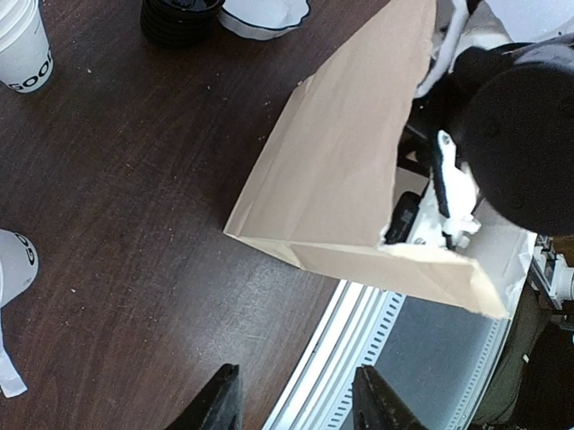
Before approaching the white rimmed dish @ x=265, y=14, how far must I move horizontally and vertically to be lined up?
Left: 0.05 m; up: 0.21 m.
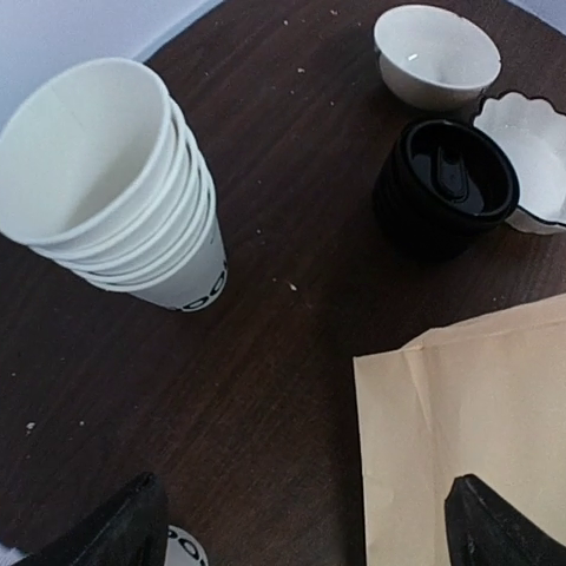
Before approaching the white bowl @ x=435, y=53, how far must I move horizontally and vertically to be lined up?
Right: 0.13 m; up: 0.17 m.
